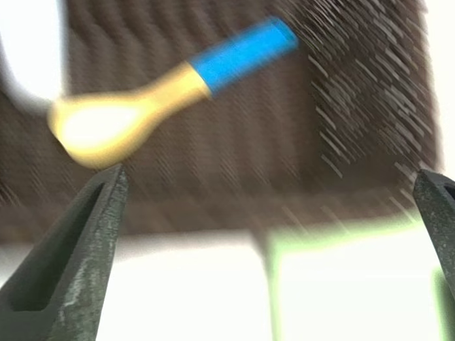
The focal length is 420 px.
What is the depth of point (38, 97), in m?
0.269
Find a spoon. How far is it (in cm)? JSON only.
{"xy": [135, 113], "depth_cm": 30.0}
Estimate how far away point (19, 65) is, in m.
0.255
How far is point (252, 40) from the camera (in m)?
0.322
